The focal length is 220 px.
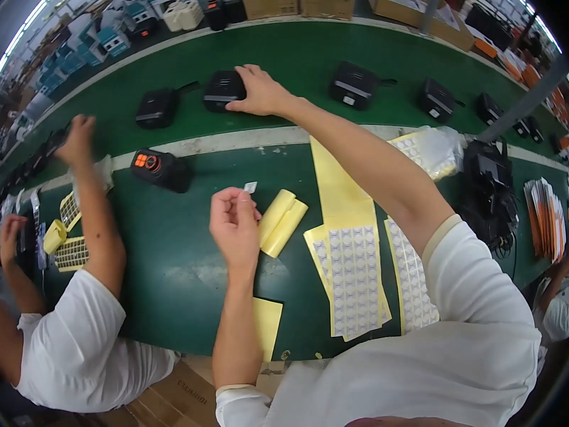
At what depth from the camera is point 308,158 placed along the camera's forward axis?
1.257 ft

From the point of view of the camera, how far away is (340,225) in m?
0.36

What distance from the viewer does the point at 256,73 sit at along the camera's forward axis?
1.093 feet

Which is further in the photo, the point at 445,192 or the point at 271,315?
the point at 445,192

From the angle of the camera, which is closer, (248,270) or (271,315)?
(248,270)

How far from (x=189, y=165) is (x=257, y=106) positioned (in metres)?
0.18

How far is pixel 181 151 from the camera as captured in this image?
0.40m

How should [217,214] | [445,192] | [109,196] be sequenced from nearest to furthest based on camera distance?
1. [217,214]
2. [109,196]
3. [445,192]

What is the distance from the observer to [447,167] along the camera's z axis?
346mm

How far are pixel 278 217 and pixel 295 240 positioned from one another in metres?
0.06

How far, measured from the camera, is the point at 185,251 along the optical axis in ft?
1.19

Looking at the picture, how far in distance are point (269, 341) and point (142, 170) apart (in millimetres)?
364

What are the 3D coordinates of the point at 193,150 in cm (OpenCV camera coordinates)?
(-18.0, -12.6, 39.6)

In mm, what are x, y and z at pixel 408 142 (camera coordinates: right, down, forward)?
(241, -134, 358)

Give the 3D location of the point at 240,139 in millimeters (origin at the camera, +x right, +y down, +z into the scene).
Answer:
(-82, -142, 396)

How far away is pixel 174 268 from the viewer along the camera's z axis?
0.35m

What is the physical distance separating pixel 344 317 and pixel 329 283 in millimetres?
67

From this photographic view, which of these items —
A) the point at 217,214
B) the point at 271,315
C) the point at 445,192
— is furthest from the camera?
the point at 445,192

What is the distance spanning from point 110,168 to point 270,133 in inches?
15.24

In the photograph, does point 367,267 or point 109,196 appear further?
point 109,196

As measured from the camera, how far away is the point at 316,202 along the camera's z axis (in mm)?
371

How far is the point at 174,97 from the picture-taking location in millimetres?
409

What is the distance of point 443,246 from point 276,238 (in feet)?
0.77
